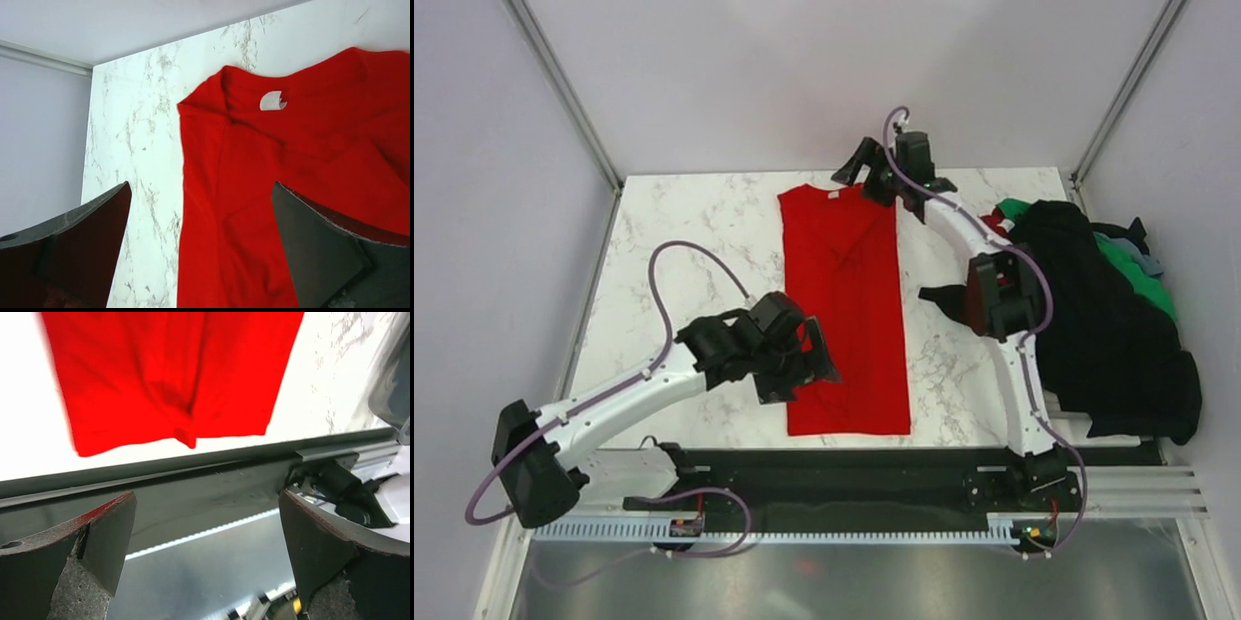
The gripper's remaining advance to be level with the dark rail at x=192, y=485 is 11.5 centimetres.
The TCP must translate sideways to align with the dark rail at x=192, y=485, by 1.9 centimetres left.
